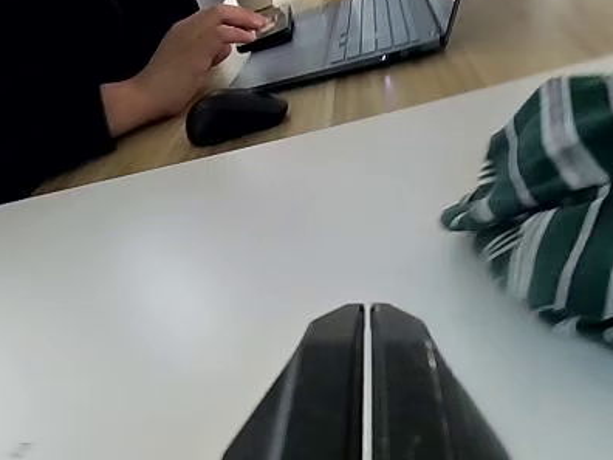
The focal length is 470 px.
Input: which one closer to camera, the black mouse located at (228, 113) or the laptop located at (404, 20)?
(A) the laptop (B) the black mouse
Output: B
Input: Looking at the picture, what's the actual width of the black mouse located at (228, 113)?
(A) 386 mm (B) 47 mm (C) 94 mm (D) 191 mm
Output: B
Input: What's the overall length of the black mouse located at (228, 113)?
(A) 28 mm (B) 93 mm (C) 51 mm (D) 169 mm
Output: B
